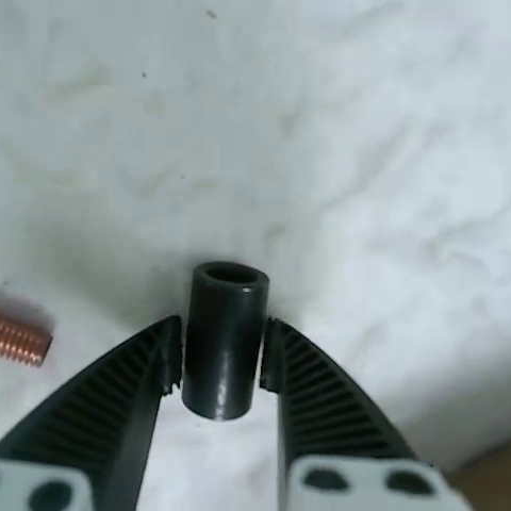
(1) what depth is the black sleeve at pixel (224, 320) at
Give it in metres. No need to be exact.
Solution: 0.11 metres
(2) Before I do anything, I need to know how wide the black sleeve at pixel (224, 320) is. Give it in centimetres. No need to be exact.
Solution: 2 centimetres
